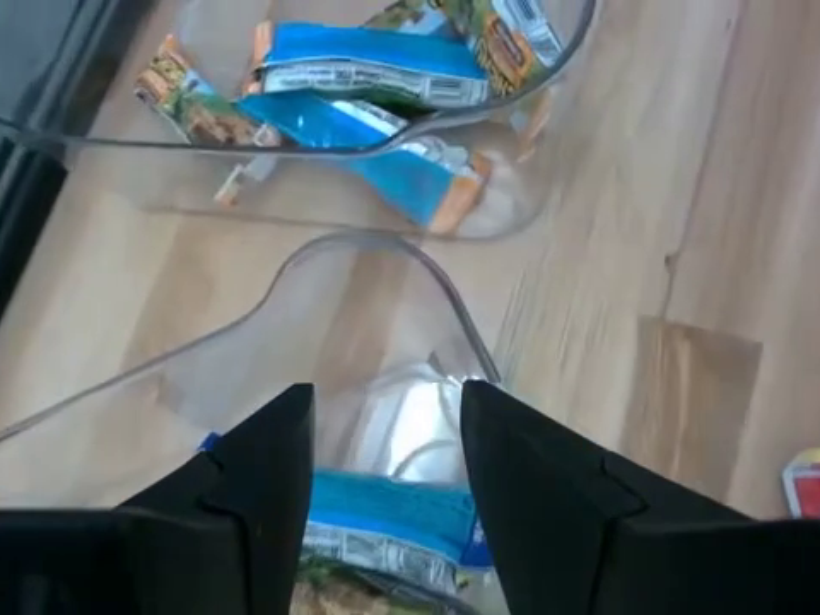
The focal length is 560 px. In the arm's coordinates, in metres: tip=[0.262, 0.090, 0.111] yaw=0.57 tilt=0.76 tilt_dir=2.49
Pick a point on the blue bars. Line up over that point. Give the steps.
Blue bars: at (381, 511)
Going straight down, the gripper lands at: (463, 465)
Offset right in the image ≈ -0.028 m
Offset up in the image ≈ -0.016 m
Image right, in the arm's axes = (cos(yaw), sin(yaw)) = (cos(0.57), sin(0.57)) = (0.842, 0.540)
Image up, in the arm's axes = (-sin(yaw), cos(yaw)) = (-0.540, 0.842)
Move = offset right × image right + offset up × image up = -0.028 × (0.842, 0.540) + (-0.016) × (-0.540, 0.842) = (-0.015, -0.029) m
New position = tip + move = (0.262, 0.090) + (-0.015, -0.029) = (0.247, 0.061) m
Distance to move = √((-0.015)² + (-0.029)²) = 0.033 m
Lined up already (within 0.02 m)? 0.033 ≥ 0.02, so no
